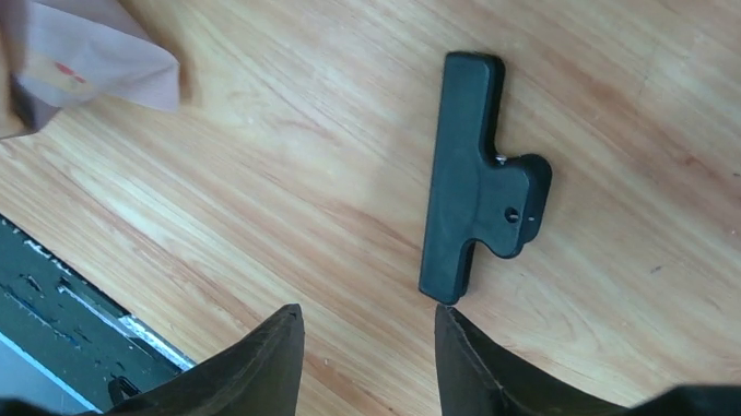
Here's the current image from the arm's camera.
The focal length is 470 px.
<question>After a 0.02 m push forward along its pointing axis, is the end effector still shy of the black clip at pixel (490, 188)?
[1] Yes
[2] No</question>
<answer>[1]</answer>
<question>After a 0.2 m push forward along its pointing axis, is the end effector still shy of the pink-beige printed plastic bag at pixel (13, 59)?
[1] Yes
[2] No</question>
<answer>[2]</answer>
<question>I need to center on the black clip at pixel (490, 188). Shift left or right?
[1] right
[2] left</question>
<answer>[1]</answer>
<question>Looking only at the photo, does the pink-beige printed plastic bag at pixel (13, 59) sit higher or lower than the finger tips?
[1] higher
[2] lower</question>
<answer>[1]</answer>
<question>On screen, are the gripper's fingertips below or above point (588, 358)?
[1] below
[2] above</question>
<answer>[2]</answer>
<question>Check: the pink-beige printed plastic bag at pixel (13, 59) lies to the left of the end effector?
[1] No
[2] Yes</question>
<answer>[2]</answer>
